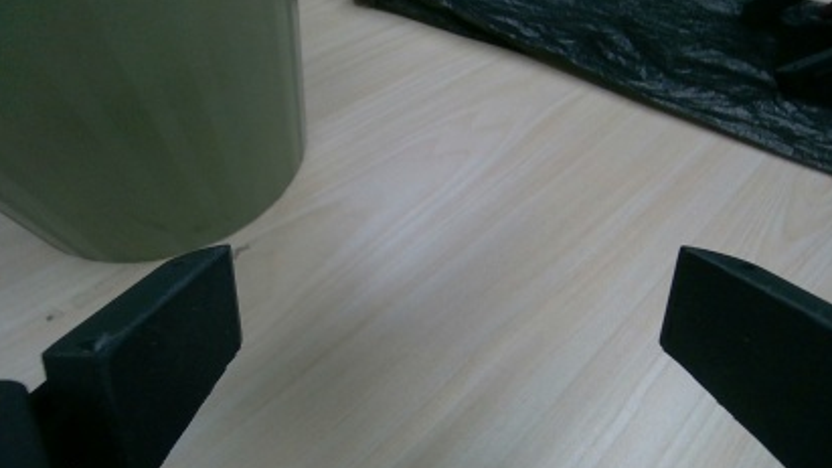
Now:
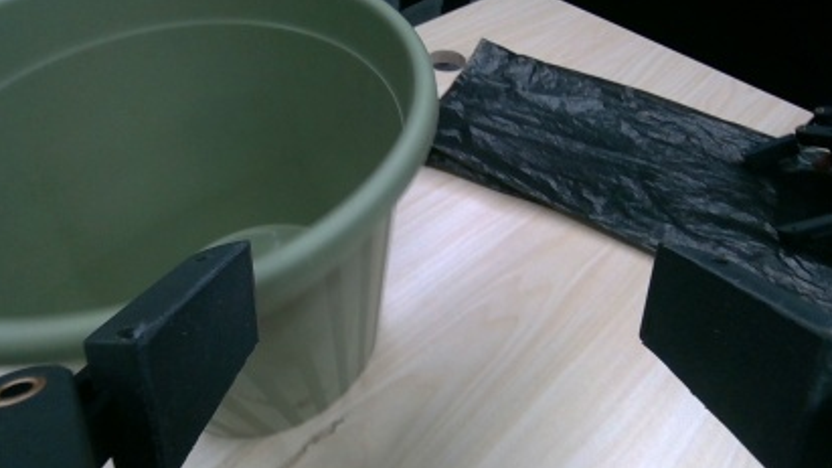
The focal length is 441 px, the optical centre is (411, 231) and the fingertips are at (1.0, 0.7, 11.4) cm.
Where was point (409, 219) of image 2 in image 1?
[347, 59]
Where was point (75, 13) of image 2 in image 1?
out of view
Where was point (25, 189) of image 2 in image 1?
out of view
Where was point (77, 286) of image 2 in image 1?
out of view
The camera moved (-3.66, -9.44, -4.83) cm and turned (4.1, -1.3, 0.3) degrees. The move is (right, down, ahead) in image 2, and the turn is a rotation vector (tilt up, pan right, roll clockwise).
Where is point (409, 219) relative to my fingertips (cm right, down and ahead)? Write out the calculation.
Same point in image 1: (347, 59)
Lens distortion: small
Corrected for the turn = (347, 59) rotated by (-4.1, 1.3, -0.3) degrees = (358, 95)
Parallax in y = 95 - 219 = -124 px
Pixels from centre = 95 - 231 = -136 px
Depth = (focal length * move down - pixels from centre * move ahead) / parallax = (441 * (-9.44) - (-136) * (-4.83)) / (-124) = (-4163.04 - 656.88) / (-124) = -4819.92 / (-124) = 38.9 cm
Right of the camera = (x - centre x) * depth / focal length = (409 - 411) * 38.9 / 441 = -0.2 cm
Down from the camera = (y - centre y) * depth / focal length = (219 - 231) * 38.9 / 441 = -1.1 cm
Offset = (right, down, depth) - fingertips = (-0.2, -1.1, 38.9) - (1.0, 0.7, 11.4) = (-1.2, -1.8, 27.5) cm
Is that point where the fingertips would close? no
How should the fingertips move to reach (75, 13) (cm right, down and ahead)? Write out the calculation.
Same point in image 1: out of view, so can't triangulate
Estimated depth ≈ 22.9 cm
Right of the camera ≈ -17.6 cm
Down from the camera ≈ -11.5 cm
Offset = (right, down, depth) - fingertips = (-17.6, -11.5, 22.9) - (1.0, 0.7, 11.4) = (-18.6, -12.2, 11.5) cm
Is that point where the fingertips would close? no
